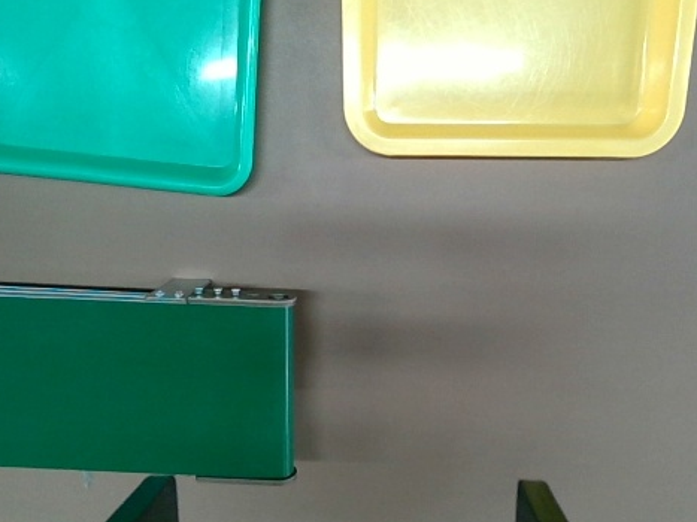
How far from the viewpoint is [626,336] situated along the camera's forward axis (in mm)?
498

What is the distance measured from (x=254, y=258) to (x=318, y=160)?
0.103 m

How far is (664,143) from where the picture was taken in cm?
46.2

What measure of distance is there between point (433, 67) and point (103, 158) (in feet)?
0.928

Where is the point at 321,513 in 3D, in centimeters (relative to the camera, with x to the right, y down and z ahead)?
(-2.6, 24.8, 55.9)

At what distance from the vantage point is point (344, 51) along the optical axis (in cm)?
45.5

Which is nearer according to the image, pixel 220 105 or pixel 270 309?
pixel 270 309

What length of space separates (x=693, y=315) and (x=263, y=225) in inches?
15.26

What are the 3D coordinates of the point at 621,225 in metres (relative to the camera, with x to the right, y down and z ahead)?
(0.234, -0.030, 0.479)

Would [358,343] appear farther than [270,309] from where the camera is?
Yes

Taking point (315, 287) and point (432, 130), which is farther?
point (315, 287)

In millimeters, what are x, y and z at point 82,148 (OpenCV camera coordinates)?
(-222, -94, 505)

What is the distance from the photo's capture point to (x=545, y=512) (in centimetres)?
12.3

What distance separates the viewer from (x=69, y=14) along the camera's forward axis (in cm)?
48.5

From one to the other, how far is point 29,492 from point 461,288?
469 mm

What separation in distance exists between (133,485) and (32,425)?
13.1 cm

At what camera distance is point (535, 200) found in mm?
482

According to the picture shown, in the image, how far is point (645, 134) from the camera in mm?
445

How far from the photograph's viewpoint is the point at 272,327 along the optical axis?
1.490ft

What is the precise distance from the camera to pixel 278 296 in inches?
18.37

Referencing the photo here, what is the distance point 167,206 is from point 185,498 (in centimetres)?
28.6
